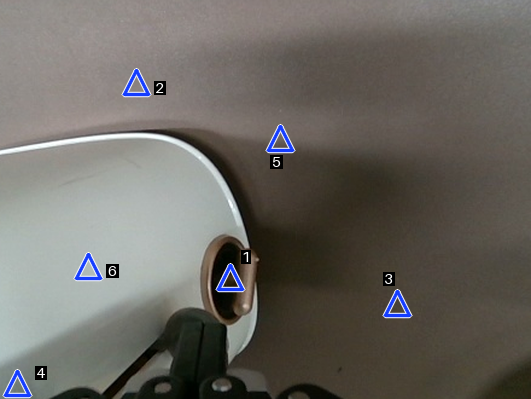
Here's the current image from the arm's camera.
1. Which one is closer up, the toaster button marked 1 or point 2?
toaster button marked 1
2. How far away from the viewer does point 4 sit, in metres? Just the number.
0.122
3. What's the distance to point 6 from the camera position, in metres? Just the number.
0.150
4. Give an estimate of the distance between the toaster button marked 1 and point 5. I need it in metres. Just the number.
0.070
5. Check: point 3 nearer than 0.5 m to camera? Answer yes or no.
yes
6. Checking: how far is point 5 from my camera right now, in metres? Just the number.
0.226
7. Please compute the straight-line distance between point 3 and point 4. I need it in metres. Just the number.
0.170
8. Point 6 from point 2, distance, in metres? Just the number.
0.129
